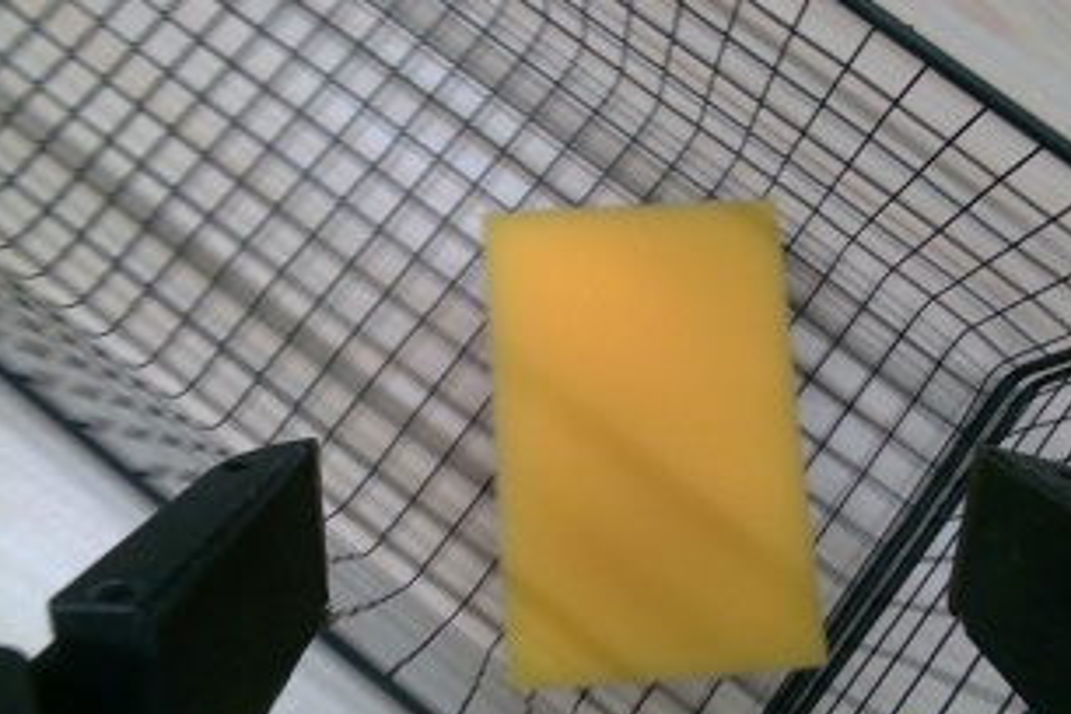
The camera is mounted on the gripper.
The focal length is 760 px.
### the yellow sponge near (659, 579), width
My estimate is 0.065m.

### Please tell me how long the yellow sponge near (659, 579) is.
Roughly 0.102m.

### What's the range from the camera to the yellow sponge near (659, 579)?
Roughly 0.161m from the viewpoint.

